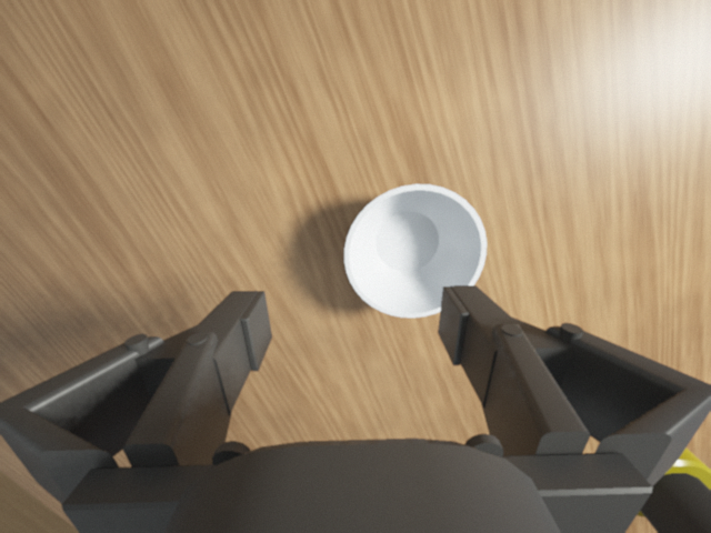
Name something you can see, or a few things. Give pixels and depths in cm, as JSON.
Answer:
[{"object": "bowl", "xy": [413, 249], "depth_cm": 20.7}]

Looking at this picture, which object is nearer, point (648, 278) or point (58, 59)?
point (58, 59)

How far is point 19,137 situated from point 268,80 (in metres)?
0.175

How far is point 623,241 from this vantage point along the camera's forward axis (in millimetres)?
206

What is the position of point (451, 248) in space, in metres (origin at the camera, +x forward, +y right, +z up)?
(0.199, 0.069, 0.013)

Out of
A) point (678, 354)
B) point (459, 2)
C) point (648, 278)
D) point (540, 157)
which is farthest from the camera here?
point (678, 354)

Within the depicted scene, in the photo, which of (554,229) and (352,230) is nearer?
(352,230)

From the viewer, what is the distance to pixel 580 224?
202 millimetres

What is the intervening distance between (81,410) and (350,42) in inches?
7.93

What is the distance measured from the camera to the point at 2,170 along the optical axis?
0.195m

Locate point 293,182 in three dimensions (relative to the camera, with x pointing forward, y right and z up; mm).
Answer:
(195, -43, 59)

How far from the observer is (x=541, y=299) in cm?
22.5

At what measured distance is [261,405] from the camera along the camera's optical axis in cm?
27.4

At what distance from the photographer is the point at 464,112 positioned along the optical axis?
0.579 ft

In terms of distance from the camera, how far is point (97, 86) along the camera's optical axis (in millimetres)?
175

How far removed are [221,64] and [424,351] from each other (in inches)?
10.07

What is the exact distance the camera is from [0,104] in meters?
0.180

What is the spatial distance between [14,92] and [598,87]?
1.198ft
